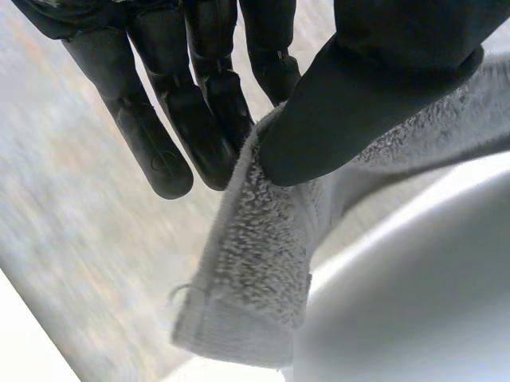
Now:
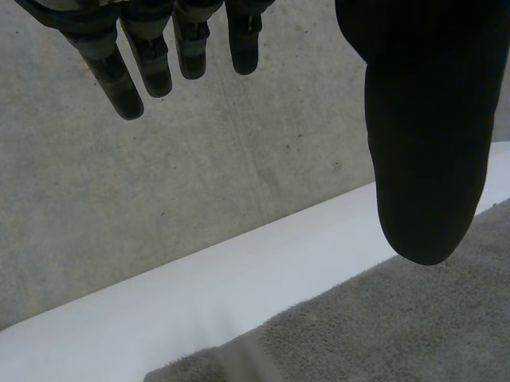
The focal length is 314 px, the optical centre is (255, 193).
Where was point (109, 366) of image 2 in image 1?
out of view
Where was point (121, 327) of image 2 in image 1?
out of view
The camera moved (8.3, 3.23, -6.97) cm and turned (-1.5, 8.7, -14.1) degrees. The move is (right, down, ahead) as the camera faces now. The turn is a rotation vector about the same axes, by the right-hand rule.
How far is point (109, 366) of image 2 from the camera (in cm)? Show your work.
Match in image 1: out of view, so can't triangulate
Depth by eye ≈ 33.2 cm
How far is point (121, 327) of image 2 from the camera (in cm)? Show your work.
Match in image 1: out of view, so can't triangulate
Depth by eye ≈ 41.4 cm
